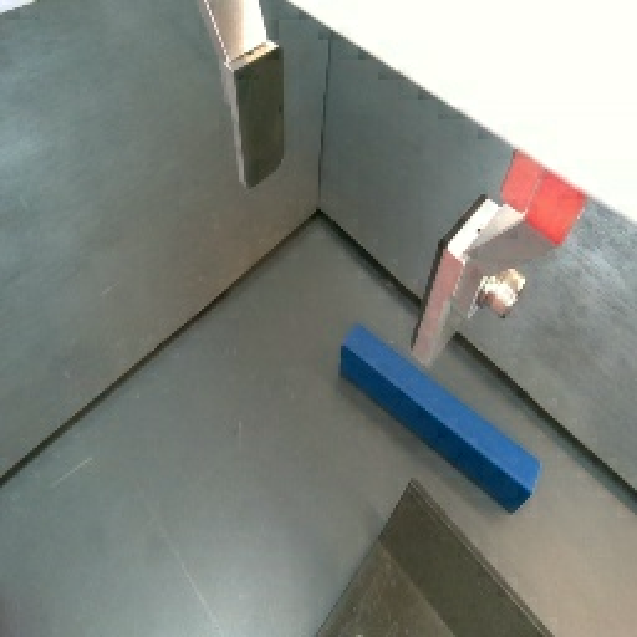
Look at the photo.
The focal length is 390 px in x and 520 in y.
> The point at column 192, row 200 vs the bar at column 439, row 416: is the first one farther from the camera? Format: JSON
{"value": true}
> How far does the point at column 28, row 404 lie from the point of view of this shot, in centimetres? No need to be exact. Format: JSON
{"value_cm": 28}
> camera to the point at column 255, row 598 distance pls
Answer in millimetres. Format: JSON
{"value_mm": 250}
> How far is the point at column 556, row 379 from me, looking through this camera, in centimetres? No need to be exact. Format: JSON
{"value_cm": 30}
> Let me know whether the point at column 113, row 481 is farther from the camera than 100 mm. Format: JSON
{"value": true}
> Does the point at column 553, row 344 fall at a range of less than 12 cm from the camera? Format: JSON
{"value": false}
